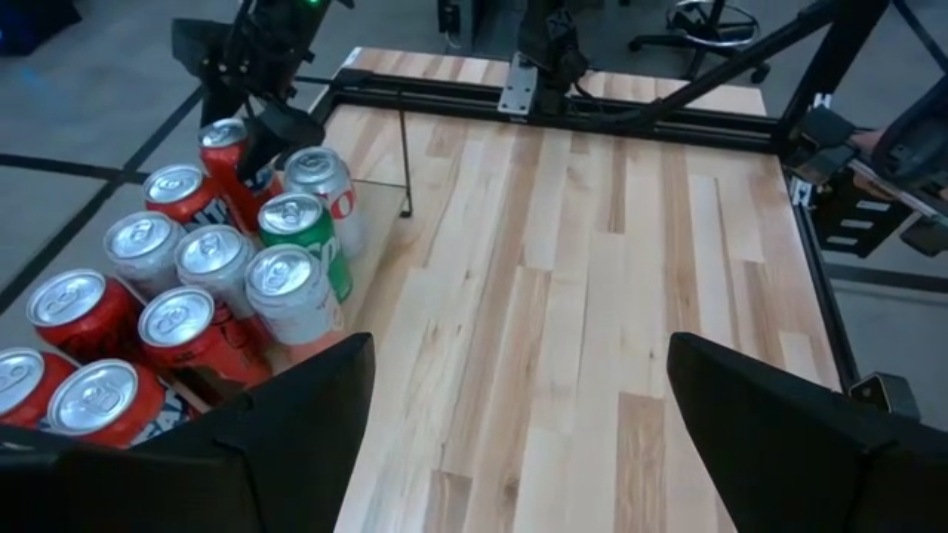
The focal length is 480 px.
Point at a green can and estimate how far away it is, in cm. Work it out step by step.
Location: (294, 216)
Edge pixels: (267, 202), (347, 263)
Size in pixels = √((347 - 267)² + (263 - 202)²) = 101 px
Real size ≈ 9.7 cm
Depth = focal length × real size / size in pixels = 480 × 9.7 / 101 = 46.1 cm
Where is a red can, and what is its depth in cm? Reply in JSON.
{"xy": [182, 194], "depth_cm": 45.3}
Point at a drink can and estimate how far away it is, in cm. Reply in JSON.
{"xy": [142, 237], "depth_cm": 41.4}
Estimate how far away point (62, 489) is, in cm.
3.6
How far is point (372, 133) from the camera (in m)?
0.764
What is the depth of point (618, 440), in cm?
46.9
